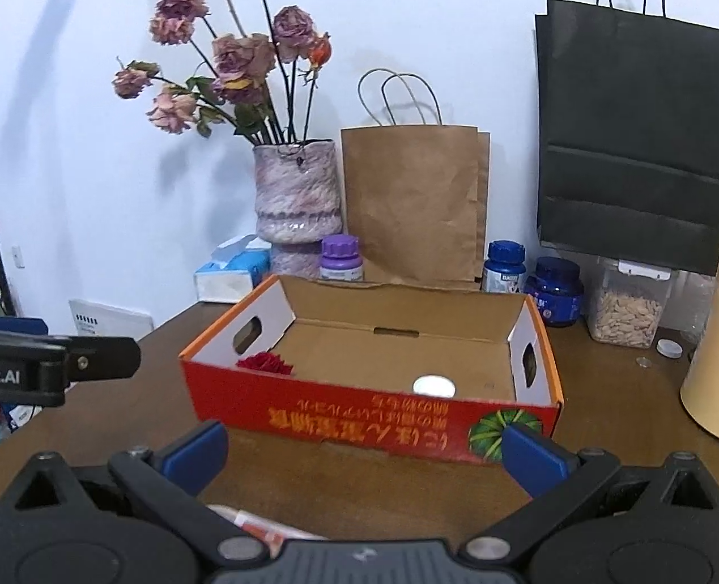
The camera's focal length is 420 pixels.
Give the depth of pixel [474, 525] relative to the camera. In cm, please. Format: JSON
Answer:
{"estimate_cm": 26.2}
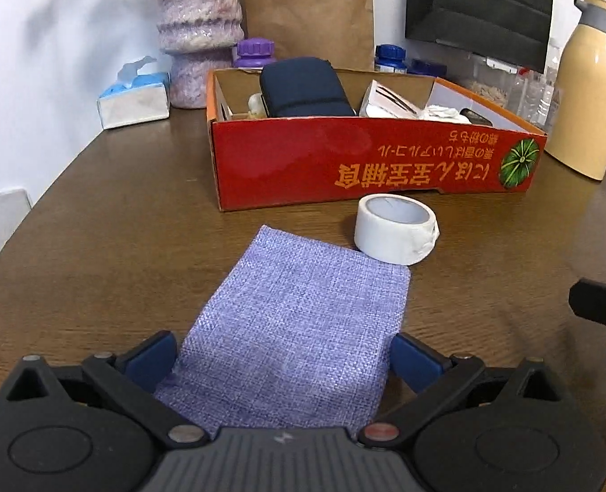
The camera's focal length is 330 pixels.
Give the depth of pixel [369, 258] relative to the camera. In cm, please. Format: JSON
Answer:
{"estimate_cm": 20.0}
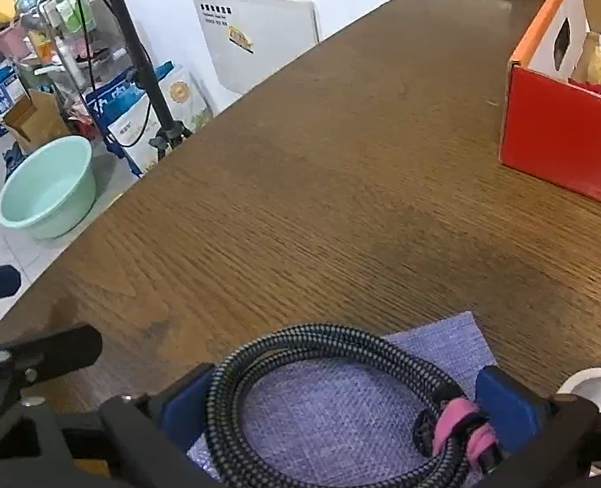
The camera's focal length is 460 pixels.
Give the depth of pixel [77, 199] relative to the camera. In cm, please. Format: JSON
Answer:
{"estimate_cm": 138.6}
